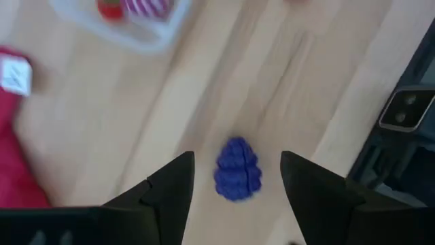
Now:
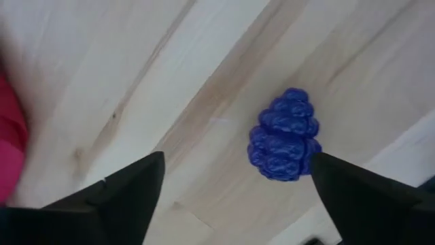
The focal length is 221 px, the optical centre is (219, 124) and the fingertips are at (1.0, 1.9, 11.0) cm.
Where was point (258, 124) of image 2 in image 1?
[218, 167]
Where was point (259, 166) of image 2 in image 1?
[223, 193]
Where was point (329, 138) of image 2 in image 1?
[268, 162]
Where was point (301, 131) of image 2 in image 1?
[242, 165]
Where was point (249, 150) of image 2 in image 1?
[215, 186]
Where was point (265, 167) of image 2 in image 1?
[226, 193]
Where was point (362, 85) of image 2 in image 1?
[278, 122]
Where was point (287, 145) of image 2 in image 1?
[236, 176]
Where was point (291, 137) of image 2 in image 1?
[238, 170]
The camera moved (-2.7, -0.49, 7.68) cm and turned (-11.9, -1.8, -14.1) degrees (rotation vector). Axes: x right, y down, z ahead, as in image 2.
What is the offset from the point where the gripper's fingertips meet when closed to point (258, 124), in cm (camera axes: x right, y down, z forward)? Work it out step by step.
In image 1: (218, 167)
Lens distortion: small
Corrected for the turn = (218, 167) rotated by (11.9, 1.8, 14.1) degrees = (220, 120)
Parallax in x = 220 − 258 = -38 px
Pixels from centre = 220 − 219 = 1 px
Depth = (focal length × move right − pixels from centre × move ahead) / parallax = (221 × (-2.7) − 1 × 7.68) / (-38) = (-596.7 − 7.68) / (-38) = -604.38 / (-38) = 15.9 cm
Right of the camera = (x − centre x) × depth / focal length = (258 − 219) × 15.9 / 221 = 2.8 cm
Down from the camera = (y − centre y) × depth / focal length = (124 − 124) × 15.9 / 221 = 0.0 cm
Offset = (right, down, depth) − fingertips = (2.8, 0.0, 15.9) − (1.0, 1.9, 11.0) = (1.8, -1.9, 4.9) cm
Would closing now pinch that exact spot? no
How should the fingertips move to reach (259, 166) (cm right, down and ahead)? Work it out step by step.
In image 1: (223, 193)
Lens distortion: small
Corrected for the turn = (223, 193) rotated by (11.9, 1.8, 14.1) degrees = (219, 145)
Parallax in x = 219 − 259 = -40 px
Pixels from centre = 219 − 219 = 0 px
Depth = (focal length × move right − pixels from centre × move ahead) / parallax = (221 × (-2.7) − 0 × 7.68) / (-40) = (-596.7 − 0) / (-40) = -596.7 / (-40) = 14.9 cm
Right of the camera = (x − centre x) × depth / focal length = (259 − 219) × 14.9 / 221 = 2.7 cm
Down from the camera = (y − centre y) × depth / focal length = (166 − 124) × 14.9 / 221 = 2.8 cm
Offset = (right, down, depth) − fingertips = (2.7, 2.8, 14.9) − (1.0, 1.9, 11.0) = (1.7, 0.9, 3.9) cm
Would closing now pinch that exact spot? no
